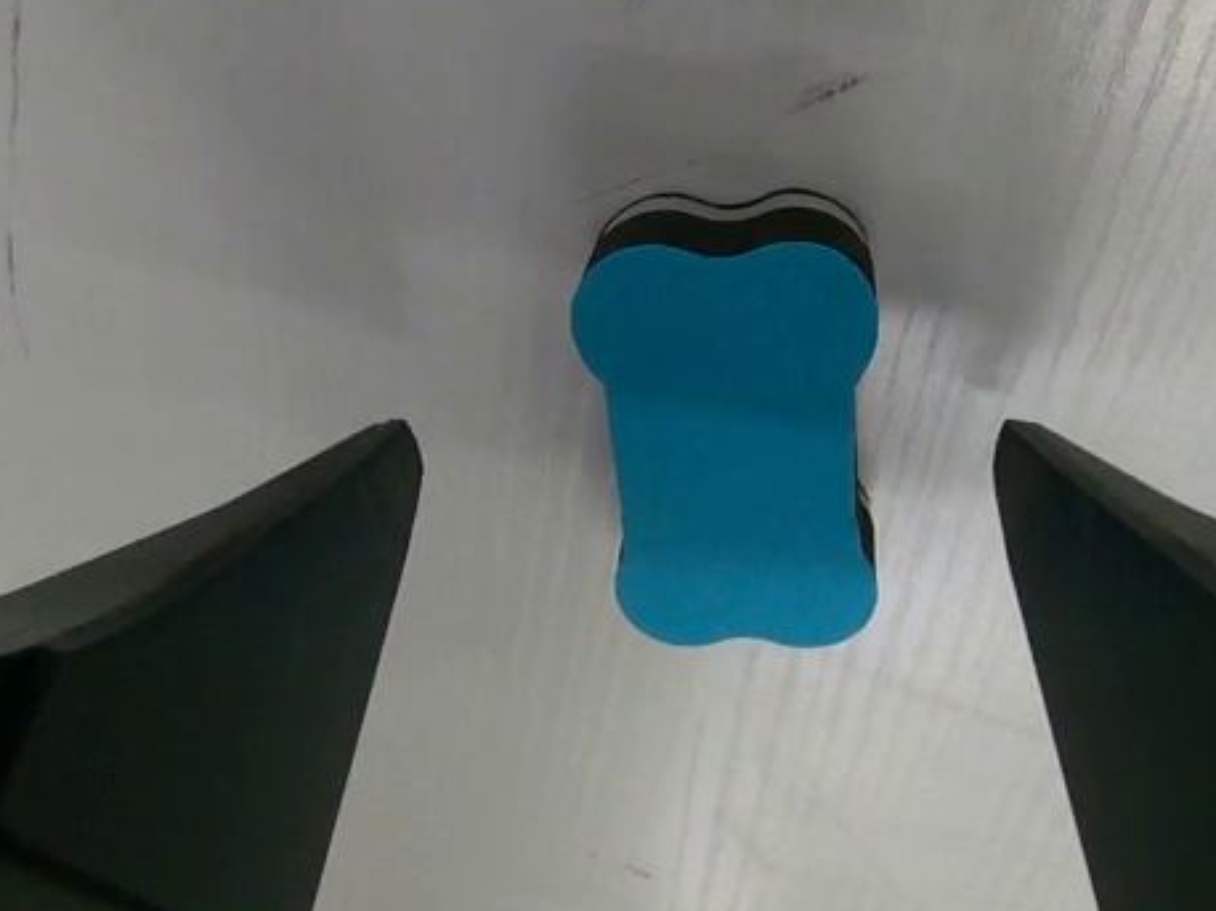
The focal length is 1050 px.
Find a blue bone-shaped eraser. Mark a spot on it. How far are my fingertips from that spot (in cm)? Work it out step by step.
Where the fingertips would meet: at (702, 442), depth ≈ 14.9 cm
Blue bone-shaped eraser: at (723, 320), depth ≈ 13.6 cm
Ahead = object depth - fingertip depth = 13.6 - 14.9 = -1.3 cm
Right of the fingertips ≈ 0.3 cm
Down from the fingertips ≈ -1.7 cm
Total distance = sqrt(ahead^2 + right^2 + down^2) = sqrt((-1.3)^2 + 0.3^2 + (-1.7)^2) = 2.2 cm
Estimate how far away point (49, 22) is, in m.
0.144
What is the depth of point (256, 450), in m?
0.179
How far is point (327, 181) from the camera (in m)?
0.152
